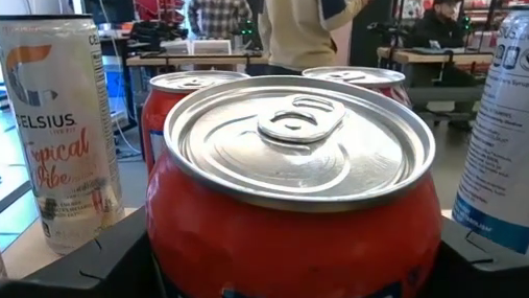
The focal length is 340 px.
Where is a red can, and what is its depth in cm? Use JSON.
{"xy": [293, 224], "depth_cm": 5.9}
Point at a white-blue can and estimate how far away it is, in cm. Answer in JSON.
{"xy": [520, 130], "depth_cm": 16.5}
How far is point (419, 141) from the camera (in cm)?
7.5
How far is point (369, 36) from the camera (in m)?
4.05
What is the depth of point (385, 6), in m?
4.17
